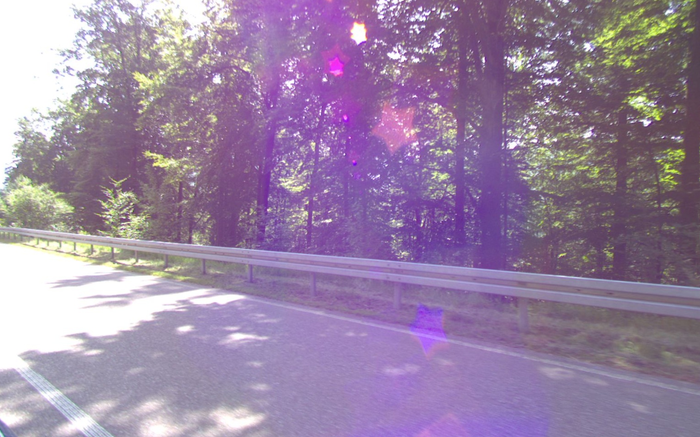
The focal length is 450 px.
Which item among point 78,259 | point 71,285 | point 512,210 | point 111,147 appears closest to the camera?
point 71,285

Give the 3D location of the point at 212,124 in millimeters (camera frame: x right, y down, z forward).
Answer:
(-9381, -6284, 31162)

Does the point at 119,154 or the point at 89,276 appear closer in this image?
the point at 89,276

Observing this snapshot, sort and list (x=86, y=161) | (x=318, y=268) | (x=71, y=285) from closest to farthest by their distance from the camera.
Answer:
(x=318, y=268), (x=71, y=285), (x=86, y=161)

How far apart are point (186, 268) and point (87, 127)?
150 feet

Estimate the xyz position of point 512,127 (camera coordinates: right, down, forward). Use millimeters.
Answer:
(4021, -2187, 11095)

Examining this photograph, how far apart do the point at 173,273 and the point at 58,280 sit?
2470 mm

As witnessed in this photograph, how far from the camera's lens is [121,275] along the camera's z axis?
11693 millimetres

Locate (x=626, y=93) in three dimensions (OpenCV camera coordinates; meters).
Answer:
(9.62, -4.21, 15.49)

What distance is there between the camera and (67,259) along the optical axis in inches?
622

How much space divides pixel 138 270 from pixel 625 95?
56.0ft

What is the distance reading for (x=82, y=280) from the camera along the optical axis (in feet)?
34.7

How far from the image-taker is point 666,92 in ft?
51.3

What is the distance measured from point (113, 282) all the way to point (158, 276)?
1.15 metres

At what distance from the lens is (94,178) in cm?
4888

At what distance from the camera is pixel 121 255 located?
1769cm

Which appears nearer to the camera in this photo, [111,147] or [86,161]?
[111,147]

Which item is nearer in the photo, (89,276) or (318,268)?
(318,268)

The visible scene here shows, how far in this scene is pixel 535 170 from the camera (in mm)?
23199

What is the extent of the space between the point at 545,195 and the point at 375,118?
7863 millimetres

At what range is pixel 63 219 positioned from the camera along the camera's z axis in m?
47.7

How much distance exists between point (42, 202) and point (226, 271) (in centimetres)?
5658

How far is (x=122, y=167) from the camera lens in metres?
51.5
